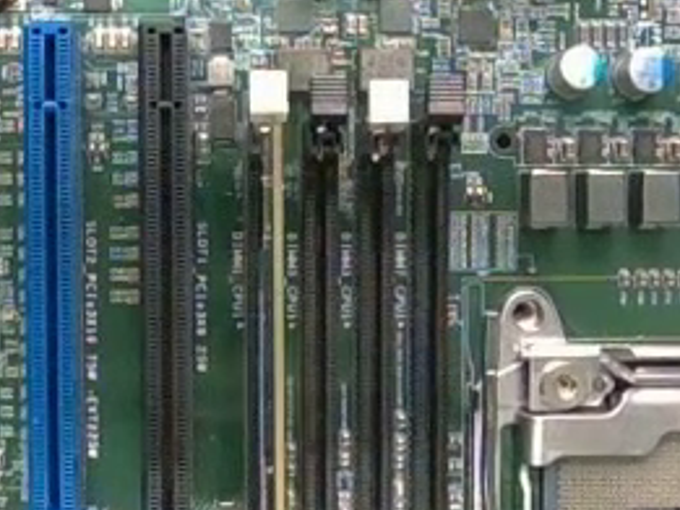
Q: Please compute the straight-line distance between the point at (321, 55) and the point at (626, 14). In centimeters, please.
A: 6.0 cm
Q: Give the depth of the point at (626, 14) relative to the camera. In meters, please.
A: 0.198 m
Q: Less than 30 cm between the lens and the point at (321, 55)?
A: yes
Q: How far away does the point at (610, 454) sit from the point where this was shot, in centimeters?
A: 19.5 cm
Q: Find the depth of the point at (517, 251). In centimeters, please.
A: 19.8 cm
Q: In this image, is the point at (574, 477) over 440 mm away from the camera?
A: no
